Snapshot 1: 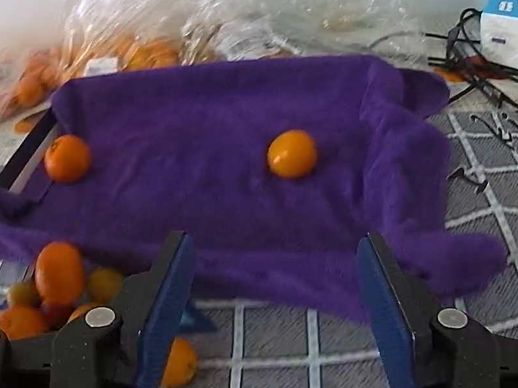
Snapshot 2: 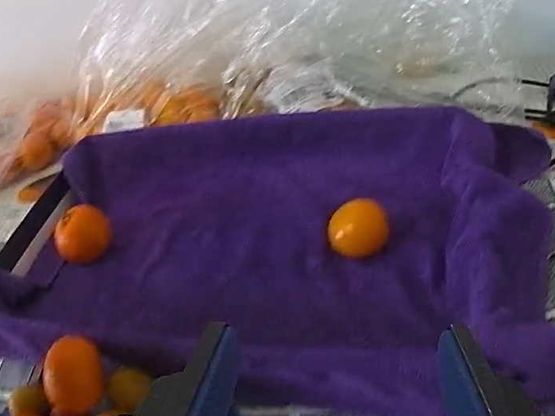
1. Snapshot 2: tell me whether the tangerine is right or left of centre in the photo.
left
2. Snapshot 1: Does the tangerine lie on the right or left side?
left
